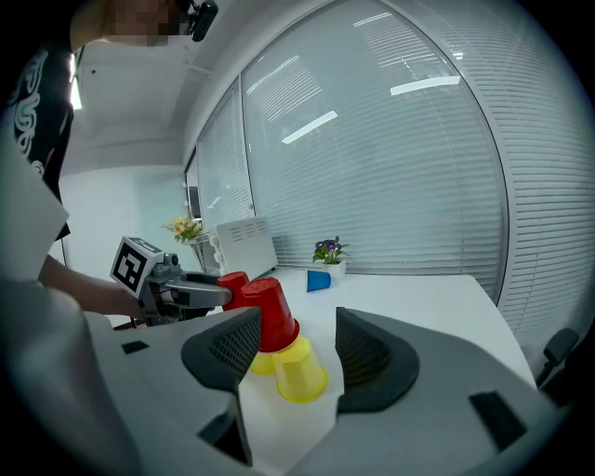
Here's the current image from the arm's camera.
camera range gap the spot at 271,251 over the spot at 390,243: 241 millimeters
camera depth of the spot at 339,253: 473 millimeters
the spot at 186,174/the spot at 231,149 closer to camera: The spot at 231,149
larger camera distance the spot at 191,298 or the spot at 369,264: The spot at 369,264
